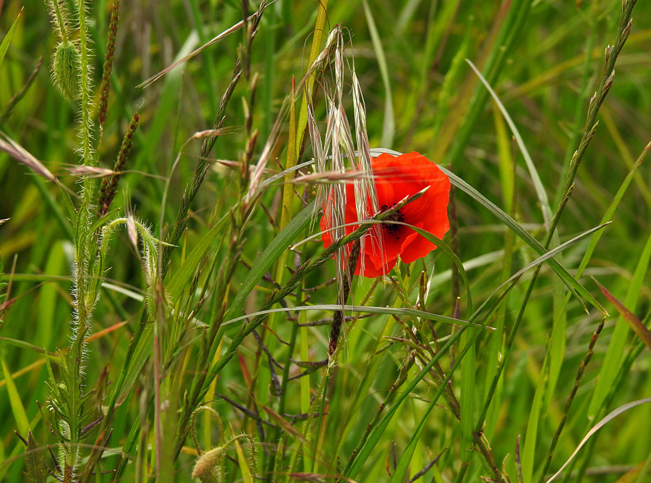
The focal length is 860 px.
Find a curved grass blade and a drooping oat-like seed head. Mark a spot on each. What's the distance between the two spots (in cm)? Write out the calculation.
Curved grass blade: at (367, 312), depth ≈ 31.1 cm
Drooping oat-like seed head: at (342, 145), depth ≈ 28.6 cm
Offset in the image plane ≈ 5.8 cm
Depth offset = 31.1 − 28.6 = 2.5 cm
Straight-line distance = √(offset in the image plane² + depth offset²) = √(5.8² + 2.5²) = 6.3 cm
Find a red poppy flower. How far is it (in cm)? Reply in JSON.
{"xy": [411, 213], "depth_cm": 33.3}
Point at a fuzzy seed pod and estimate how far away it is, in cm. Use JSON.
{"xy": [67, 70], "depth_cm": 30.7}
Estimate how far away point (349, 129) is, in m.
0.295
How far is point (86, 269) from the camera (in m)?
0.303
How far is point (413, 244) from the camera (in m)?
0.328
